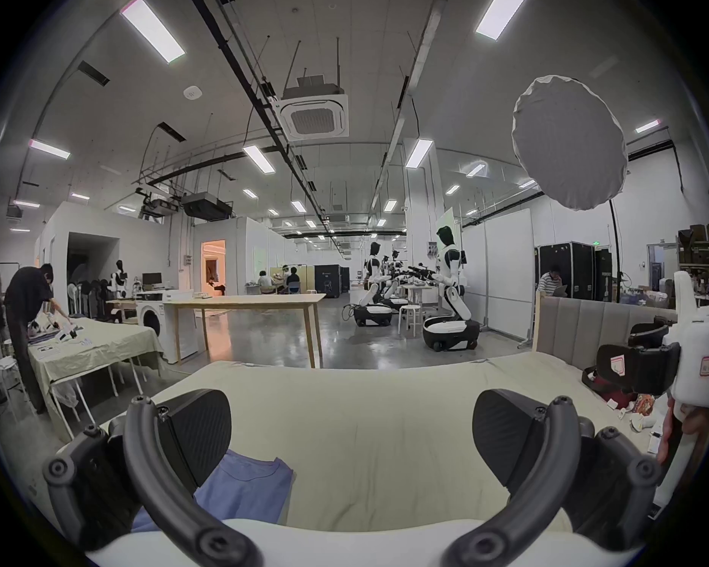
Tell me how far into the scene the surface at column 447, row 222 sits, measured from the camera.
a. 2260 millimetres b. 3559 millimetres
b
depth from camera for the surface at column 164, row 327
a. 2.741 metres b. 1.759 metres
b
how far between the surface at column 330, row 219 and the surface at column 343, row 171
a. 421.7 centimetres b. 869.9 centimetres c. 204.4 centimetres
c
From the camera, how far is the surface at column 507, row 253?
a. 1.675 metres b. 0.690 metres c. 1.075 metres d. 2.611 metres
d
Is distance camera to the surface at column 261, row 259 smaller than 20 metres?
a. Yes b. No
a
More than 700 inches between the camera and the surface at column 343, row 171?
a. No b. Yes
a
